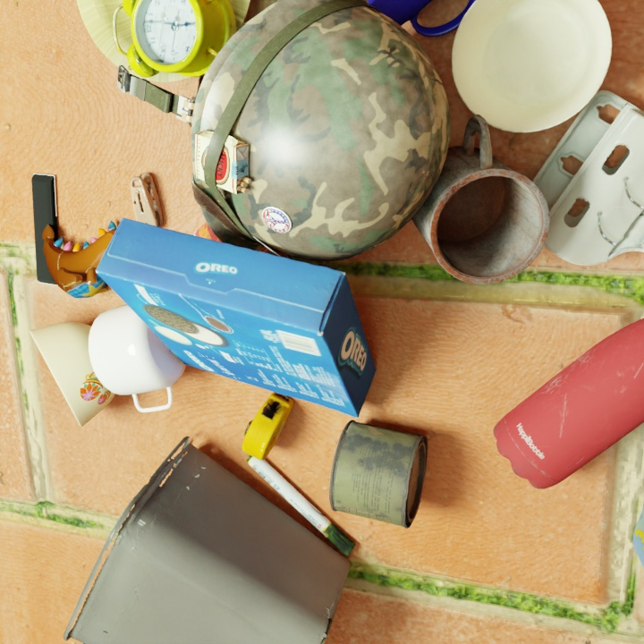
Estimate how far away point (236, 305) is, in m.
0.699
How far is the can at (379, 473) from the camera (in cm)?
78.4
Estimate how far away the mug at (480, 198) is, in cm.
65.6
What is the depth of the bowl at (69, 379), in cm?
89.4
